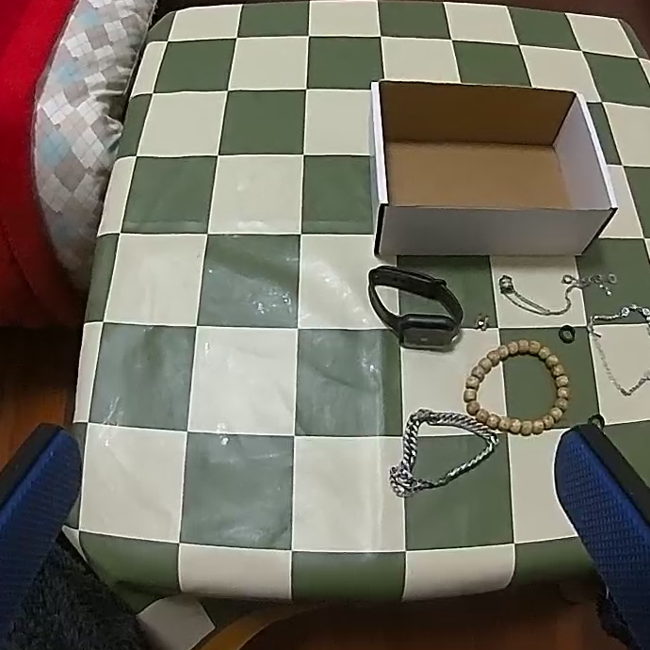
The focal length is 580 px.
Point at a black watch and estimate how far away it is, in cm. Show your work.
Pixel: (422, 332)
Endpoints: (405, 346), (420, 272)
Apparent size = √((420 − 405)² + (346 − 272)²) = 76 px
Actual size ≈ 5.5 cm
Depth = focal length × actual size ÷ apparent size = 580 × 5.5 ÷ 76 = 42.0 cm
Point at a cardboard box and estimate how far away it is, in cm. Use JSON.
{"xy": [495, 170], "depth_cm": 47.5}
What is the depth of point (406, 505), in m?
0.353
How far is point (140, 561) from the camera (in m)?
0.336
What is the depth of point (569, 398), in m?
0.382
